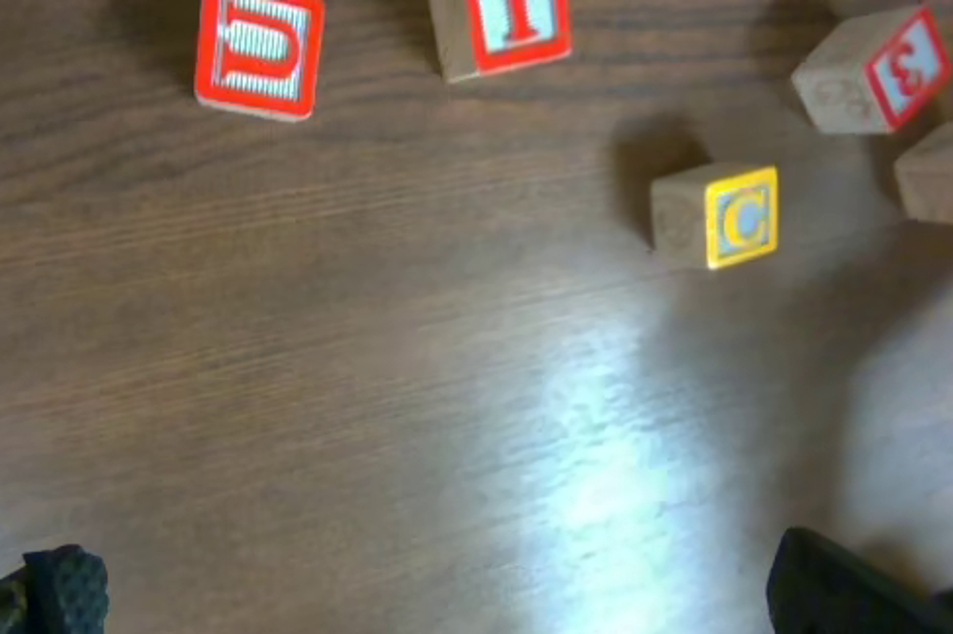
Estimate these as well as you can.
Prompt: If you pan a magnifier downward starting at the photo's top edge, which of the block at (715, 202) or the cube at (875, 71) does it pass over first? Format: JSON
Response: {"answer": "the cube"}

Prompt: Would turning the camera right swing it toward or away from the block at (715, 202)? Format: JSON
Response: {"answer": "toward"}

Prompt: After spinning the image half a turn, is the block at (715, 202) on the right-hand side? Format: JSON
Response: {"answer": "no"}

